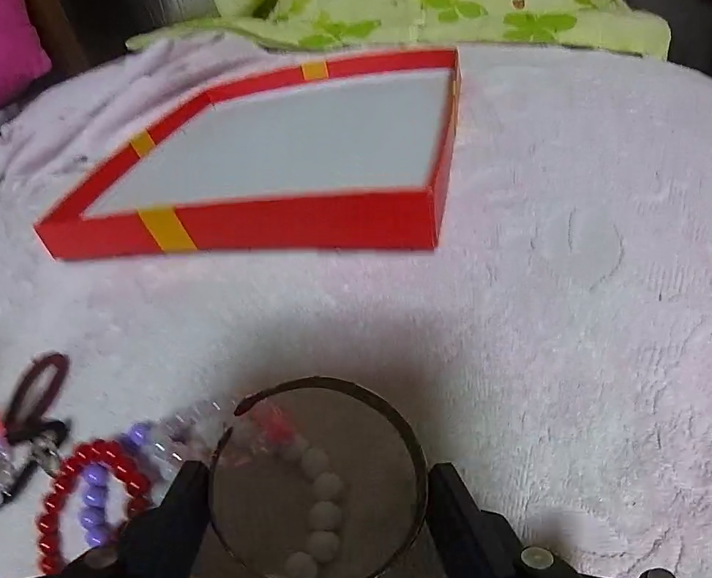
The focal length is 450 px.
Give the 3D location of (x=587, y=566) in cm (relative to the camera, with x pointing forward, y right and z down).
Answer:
(10.0, 7.1, 7.7)

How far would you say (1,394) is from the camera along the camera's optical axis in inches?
7.78

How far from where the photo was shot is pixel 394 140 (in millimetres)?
273

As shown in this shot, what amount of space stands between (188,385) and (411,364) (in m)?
0.09

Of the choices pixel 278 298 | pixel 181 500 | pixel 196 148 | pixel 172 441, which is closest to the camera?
pixel 181 500

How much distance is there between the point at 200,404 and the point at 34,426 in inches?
3.70

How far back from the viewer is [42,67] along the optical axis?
0.57 m

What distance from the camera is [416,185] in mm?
234

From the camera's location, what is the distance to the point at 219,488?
10.8 centimetres

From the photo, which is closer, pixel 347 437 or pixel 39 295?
pixel 347 437

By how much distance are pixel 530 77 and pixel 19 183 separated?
0.66 meters

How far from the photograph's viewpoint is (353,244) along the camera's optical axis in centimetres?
20.5

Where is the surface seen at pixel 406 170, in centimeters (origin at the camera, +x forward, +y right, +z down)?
(24.5, 2.9, -6.7)

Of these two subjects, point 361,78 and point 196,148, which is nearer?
point 196,148

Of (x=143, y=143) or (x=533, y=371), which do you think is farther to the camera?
(x=143, y=143)

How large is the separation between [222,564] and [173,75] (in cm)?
50.8

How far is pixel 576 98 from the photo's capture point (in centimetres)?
32.2

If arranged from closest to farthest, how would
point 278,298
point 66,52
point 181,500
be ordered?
point 181,500 → point 278,298 → point 66,52

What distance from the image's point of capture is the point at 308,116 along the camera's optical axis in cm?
32.7

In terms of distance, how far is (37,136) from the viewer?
0.48 meters

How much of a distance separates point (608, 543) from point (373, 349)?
0.357ft

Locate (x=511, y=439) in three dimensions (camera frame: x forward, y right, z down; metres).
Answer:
(0.135, 0.052, 0.047)

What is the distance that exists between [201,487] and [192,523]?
1.2 centimetres
